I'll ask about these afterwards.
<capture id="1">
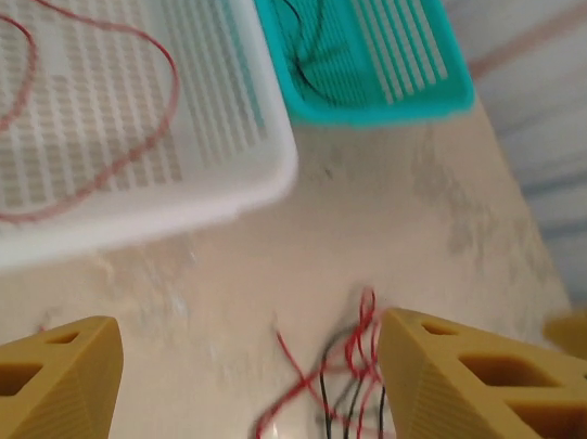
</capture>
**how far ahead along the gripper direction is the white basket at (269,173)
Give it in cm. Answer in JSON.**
{"answer_cm": 20.1}

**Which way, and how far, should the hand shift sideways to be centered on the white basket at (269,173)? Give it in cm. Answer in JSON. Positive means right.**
{"right_cm": 1.6}

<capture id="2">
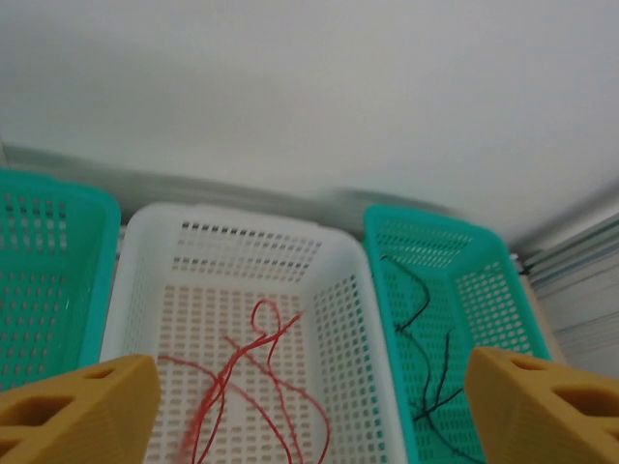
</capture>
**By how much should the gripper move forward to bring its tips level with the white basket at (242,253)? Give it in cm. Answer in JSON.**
{"answer_cm": 32.0}

